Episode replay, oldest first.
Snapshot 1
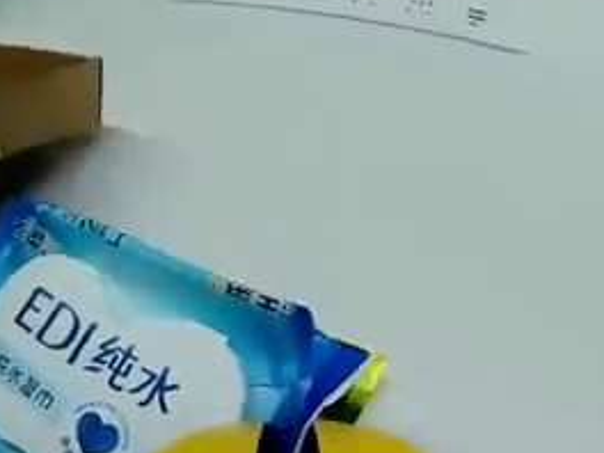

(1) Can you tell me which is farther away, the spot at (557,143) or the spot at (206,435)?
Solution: The spot at (557,143) is the more distant one.
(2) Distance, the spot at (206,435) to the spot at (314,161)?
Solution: Estimated: 0.162 m.
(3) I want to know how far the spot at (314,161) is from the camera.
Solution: About 0.239 m from the camera.
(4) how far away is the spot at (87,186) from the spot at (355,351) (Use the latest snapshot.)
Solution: ~0.182 m
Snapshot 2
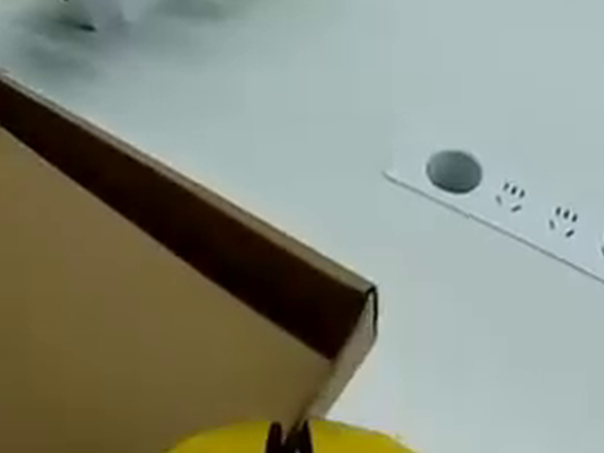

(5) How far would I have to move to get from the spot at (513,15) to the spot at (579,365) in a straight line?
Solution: About 0.391 m, straight-line.
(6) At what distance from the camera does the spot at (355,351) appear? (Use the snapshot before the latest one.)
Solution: I'd estimate 0.137 m.
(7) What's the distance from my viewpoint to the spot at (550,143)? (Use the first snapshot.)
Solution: Maybe 0.230 m.
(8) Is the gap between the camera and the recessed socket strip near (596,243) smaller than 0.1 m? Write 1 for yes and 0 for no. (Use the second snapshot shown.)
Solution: 0
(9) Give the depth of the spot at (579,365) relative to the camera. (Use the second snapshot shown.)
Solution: Depth: 0.240 m.
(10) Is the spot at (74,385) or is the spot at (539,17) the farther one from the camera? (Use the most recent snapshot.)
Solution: The spot at (539,17).
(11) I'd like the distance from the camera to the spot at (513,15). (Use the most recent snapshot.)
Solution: 0.461 m, roughly.
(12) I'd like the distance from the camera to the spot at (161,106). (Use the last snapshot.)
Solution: Looks like 0.418 m.
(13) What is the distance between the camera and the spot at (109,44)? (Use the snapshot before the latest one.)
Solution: The camera is 0.344 m from the spot at (109,44).
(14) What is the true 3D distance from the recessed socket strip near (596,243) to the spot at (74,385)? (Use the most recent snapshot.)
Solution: roughly 0.317 m
